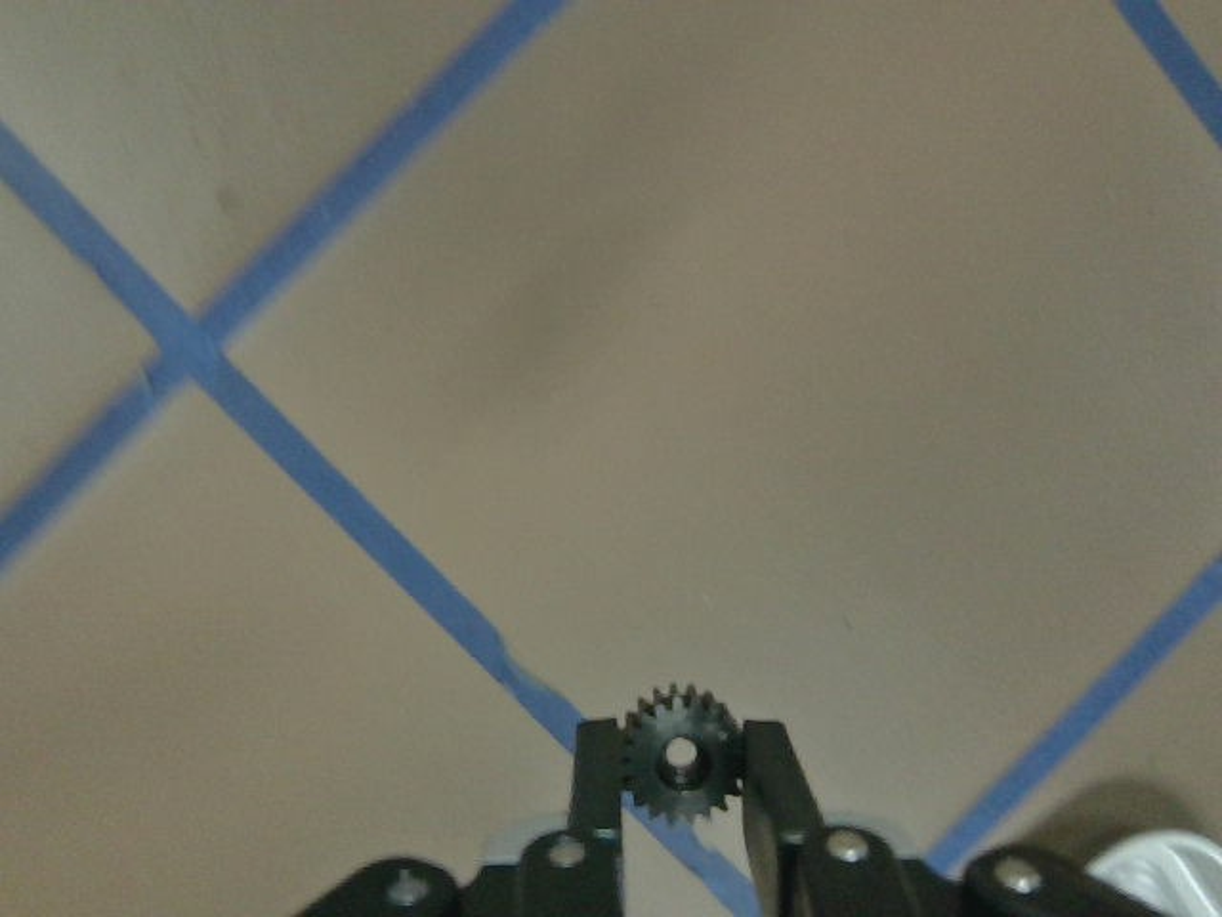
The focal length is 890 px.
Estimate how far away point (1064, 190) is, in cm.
23.7
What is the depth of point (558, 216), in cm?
22.7
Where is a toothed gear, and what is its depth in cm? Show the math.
Pixel: (680, 784)
Edges: (679, 817), (686, 691)
Span in the image = sqrt((686 - 679)**2 + (817 - 691)**2) = 126 px
Actual span ~ 2.1 cm
Depth = focal length * actual span / span in the image = 890 * 2.1 / 126 = 14.8 cm
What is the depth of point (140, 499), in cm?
22.7
